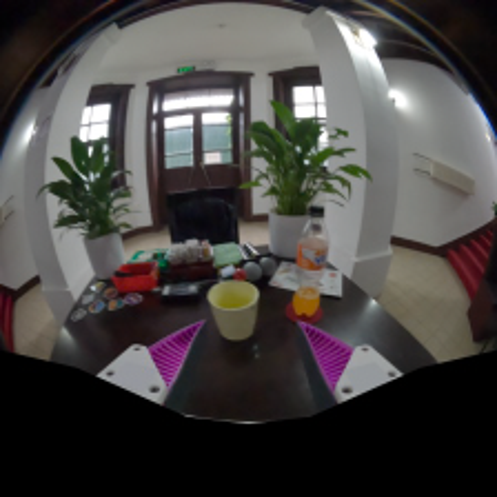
**Question:** Measure the width of the pale yellow-green cup at x=231, y=313 from the image. Give it in m. Return JSON.
**Answer:** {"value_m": 0.079}

**Question:** Work out how far the pale yellow-green cup at x=231, y=313 is from the camera's viewpoint. Give it in m. Return JSON.
**Answer:** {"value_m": 0.318}

**Question:** Checking: how far is the large green leafy potted plant at x=296, y=174 from my camera right now in m? Return JSON.
**Answer:** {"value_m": 0.631}

